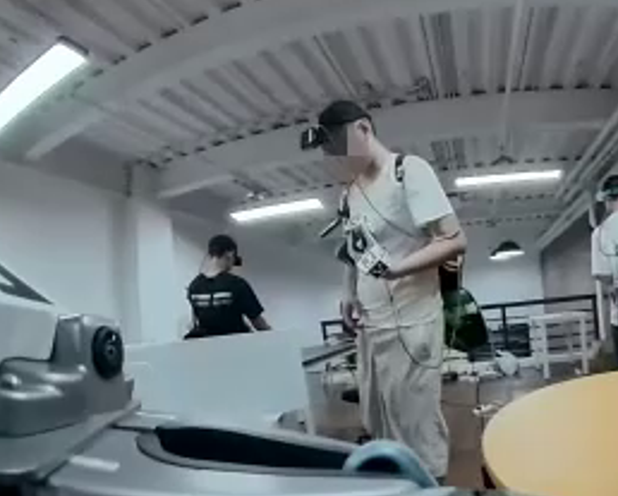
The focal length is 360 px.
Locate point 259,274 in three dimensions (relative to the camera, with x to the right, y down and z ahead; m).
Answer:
(-0.731, 0.381, 5.755)

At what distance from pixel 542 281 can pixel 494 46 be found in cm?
318.2

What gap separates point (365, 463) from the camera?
0.104m

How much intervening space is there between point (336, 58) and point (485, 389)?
3.589m

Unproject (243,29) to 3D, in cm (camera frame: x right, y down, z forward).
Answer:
(-48.8, -133.1, 230.6)

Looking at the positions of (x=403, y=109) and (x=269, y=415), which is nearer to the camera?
(x=269, y=415)

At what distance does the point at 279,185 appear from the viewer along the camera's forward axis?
17.693 ft

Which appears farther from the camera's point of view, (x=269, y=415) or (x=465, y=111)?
(x=465, y=111)

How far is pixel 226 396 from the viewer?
1.046m

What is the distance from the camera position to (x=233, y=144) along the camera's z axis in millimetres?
4221

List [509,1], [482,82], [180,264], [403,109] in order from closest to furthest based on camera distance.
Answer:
[509,1] < [482,82] < [403,109] < [180,264]

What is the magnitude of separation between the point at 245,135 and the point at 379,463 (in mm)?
4306

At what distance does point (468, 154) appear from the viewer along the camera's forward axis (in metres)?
4.336

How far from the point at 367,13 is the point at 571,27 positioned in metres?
1.498

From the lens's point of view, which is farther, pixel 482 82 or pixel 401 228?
pixel 482 82

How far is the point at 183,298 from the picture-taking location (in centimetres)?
486.0

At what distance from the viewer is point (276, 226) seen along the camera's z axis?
18.975 ft

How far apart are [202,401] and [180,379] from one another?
0.271ft

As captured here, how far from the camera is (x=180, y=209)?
5094 mm

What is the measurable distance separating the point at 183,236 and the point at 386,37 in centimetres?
361.7

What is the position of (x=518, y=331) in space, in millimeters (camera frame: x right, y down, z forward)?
(2604, 1052, 4003)

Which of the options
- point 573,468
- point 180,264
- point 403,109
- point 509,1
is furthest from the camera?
point 180,264

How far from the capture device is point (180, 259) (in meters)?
5.059
